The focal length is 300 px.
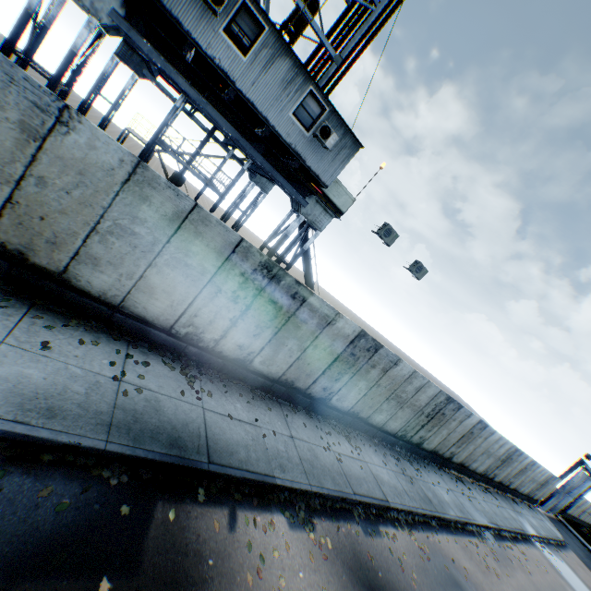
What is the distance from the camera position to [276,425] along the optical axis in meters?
8.25

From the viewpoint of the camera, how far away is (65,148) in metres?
5.02

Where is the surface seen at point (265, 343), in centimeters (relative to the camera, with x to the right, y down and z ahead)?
(-85, 138, 839)

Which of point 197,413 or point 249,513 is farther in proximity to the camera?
point 197,413

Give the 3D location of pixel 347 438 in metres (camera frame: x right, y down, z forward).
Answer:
(1.90, 5.19, 10.75)

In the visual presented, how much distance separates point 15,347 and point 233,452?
4.32 m

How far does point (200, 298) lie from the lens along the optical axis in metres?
7.11

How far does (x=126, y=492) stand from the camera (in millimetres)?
4406

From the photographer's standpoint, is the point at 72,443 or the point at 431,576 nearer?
the point at 72,443

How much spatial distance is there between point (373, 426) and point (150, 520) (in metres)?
9.84

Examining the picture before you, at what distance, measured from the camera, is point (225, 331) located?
776 centimetres

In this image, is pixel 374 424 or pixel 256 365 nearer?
pixel 256 365

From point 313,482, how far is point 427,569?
4377 mm

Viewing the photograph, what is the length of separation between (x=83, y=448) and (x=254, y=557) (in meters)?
3.31

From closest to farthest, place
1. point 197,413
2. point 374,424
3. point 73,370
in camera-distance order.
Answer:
point 73,370
point 197,413
point 374,424

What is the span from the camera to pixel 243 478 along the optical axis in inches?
236

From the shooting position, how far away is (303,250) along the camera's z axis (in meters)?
13.0

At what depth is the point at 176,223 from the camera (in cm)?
616

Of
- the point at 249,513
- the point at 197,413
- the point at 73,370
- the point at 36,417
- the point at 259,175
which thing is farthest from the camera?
the point at 259,175

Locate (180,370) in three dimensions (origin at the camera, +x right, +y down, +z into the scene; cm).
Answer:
(-278, 182, 715)

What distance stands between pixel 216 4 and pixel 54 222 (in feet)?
21.2

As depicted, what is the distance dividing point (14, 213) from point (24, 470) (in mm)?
4207

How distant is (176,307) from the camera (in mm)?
7000
